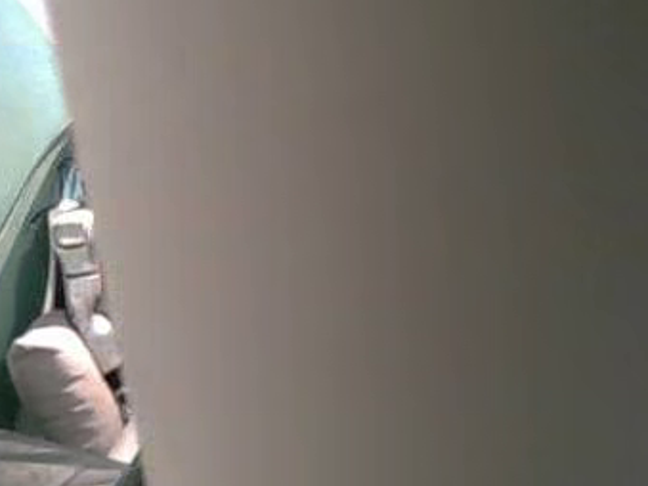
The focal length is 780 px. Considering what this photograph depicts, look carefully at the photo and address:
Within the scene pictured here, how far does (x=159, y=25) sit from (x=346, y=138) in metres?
0.01

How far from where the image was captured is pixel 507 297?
0.04 metres

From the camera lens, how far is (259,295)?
1.88 inches

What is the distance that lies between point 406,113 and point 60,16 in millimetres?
23

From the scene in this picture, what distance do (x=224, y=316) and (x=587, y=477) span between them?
0.03 meters

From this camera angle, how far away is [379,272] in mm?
45

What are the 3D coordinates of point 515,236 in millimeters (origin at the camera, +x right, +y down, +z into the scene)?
(11, 0, 44)

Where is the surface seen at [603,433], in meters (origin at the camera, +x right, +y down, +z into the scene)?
(0.018, 0.012, 0.049)

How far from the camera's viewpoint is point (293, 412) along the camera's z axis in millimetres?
51

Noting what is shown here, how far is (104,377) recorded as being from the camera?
1198mm

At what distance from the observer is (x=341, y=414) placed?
50 millimetres

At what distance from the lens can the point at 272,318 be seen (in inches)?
1.89

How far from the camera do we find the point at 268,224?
0.04m

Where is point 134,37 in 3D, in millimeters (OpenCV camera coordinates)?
(-11, -12, 45)

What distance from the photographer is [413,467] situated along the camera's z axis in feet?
0.17
